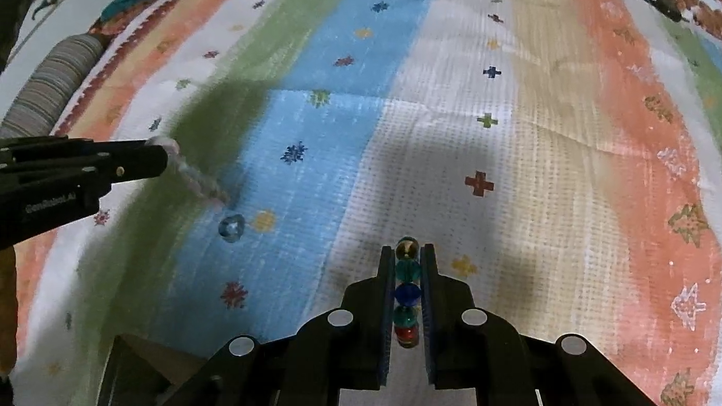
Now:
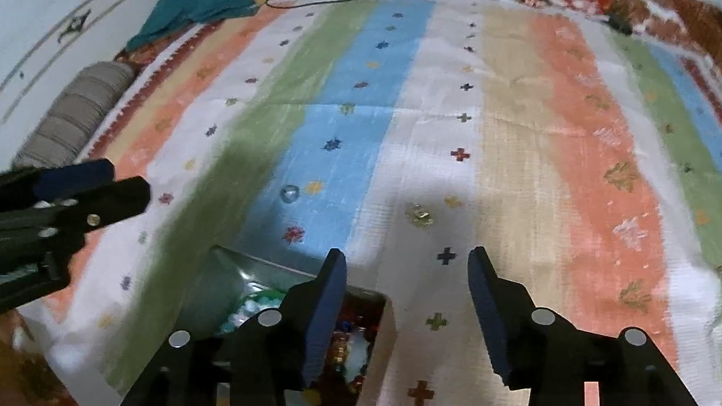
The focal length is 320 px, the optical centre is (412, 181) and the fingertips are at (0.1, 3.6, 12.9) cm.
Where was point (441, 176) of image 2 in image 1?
[450, 218]
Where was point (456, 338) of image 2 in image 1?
out of view
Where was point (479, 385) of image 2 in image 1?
out of view
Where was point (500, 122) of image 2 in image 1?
[540, 131]
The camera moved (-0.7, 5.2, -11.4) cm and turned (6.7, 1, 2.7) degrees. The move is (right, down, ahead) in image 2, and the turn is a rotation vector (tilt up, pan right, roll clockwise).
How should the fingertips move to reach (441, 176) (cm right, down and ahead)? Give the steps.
Match in image 1: (450, 218)
Lens distortion: small
With the camera's turn undone = (450, 218) rotated by (-6.7, -1, -2.7) degrees = (448, 255)
Parallax in y = 255 − 176 = 79 px
Pixels from centre = 255 − 181 = 74 px
Depth = (focal length × move down − pixels from centre × move ahead) ÷ parallax = (320 × 5.2 − 74 × (-11.4)) ÷ 79 = (1664 − (-843.6)) ÷ 79 = 2507.6 ÷ 79 = 31.7 cm
Right of the camera = (x − centre x) × depth ÷ focal length = (441 − 412) × 31.7 ÷ 320 = 2.9 cm
Down from the camera = (y − centre y) × depth ÷ focal length = (176 − 181) × 31.7 ÷ 320 = -0.5 cm
From the fingertips = (right, down, depth) − fingertips = (2.9, -0.5, 31.7) − (0.1, 3.6, 12.9) = (2.8, -4.1, 18.8) cm
Between the fingers? no
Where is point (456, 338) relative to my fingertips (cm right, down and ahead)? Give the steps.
Match in image 1: out of view, so can't triangulate
Depth ≈ 21.4 cm
Right of the camera ≈ 3.2 cm
Down from the camera ≈ 11.6 cm
From the fingertips = (right, down, depth) − fingertips = (3.2, 11.6, 21.4) − (0.1, 3.6, 12.9) = (3.1, 8.0, 8.5) cm
Between the fingers? no
